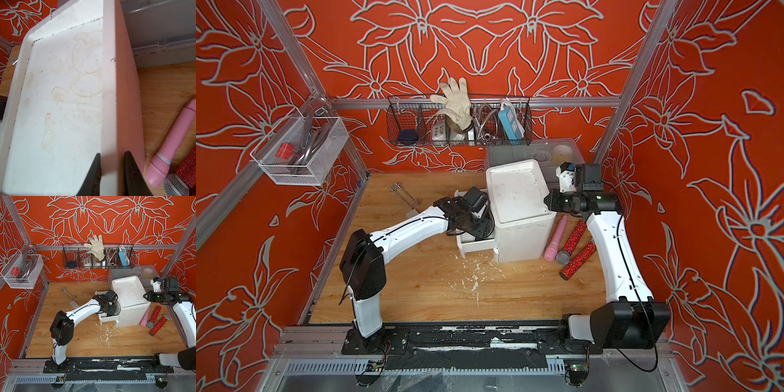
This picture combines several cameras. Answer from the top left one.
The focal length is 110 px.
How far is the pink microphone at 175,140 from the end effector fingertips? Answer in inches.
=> approximately 9.5 inches
